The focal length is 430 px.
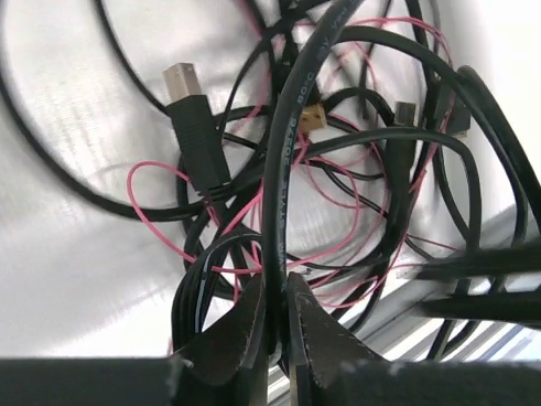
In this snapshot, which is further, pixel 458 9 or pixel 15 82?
pixel 458 9

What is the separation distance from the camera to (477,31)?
29.1cm

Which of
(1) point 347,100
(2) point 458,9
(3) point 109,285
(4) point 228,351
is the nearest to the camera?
(4) point 228,351

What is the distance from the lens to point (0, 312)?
16.3 centimetres

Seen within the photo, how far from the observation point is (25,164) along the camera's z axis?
16.5 cm

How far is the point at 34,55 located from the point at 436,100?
7.88 inches

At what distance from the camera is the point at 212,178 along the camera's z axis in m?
0.17

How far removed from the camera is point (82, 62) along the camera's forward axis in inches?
6.81

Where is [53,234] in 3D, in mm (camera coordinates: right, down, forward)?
(-87, 13, 170)

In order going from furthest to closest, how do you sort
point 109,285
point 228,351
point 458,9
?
1. point 458,9
2. point 109,285
3. point 228,351

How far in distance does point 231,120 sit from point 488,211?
0.21 metres

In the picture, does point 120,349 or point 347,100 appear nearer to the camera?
point 120,349

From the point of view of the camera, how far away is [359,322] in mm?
240

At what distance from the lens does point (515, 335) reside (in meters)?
0.33

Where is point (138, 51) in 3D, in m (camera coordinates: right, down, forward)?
(-0.055, -0.063, 0.183)

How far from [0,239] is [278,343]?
0.12 m

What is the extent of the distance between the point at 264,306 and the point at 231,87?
0.13 m

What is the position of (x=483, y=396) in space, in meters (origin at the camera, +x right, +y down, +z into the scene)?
(0.016, 0.014, 0.030)

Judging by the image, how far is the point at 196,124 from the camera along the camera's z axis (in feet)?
0.55

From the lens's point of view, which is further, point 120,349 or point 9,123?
point 120,349

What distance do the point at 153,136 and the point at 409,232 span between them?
0.548 ft

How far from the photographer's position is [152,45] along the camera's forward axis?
0.610 ft

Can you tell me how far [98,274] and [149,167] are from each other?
0.05m
